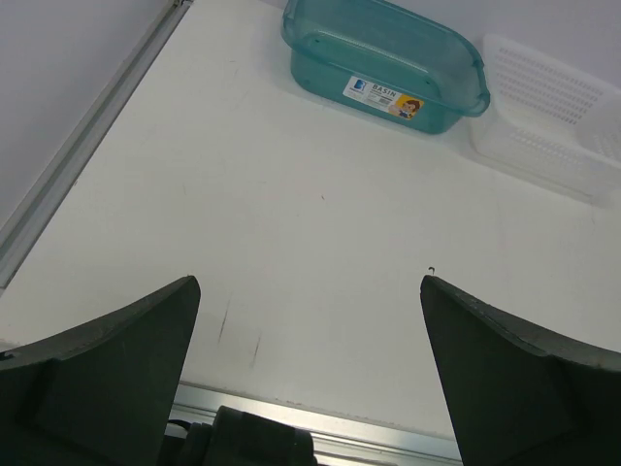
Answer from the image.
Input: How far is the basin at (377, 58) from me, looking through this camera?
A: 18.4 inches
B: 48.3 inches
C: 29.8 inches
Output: C
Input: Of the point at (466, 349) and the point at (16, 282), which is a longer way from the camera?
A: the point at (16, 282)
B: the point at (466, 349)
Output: A
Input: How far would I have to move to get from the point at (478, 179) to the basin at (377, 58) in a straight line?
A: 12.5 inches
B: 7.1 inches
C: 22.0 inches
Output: A
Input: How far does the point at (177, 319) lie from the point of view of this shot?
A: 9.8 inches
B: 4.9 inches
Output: B
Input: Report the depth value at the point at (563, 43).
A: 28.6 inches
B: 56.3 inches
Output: A
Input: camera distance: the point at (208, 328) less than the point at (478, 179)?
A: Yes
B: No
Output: A
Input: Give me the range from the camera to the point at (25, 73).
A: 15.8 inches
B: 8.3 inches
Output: A
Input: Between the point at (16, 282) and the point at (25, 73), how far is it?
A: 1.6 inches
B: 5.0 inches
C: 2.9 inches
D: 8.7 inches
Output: D
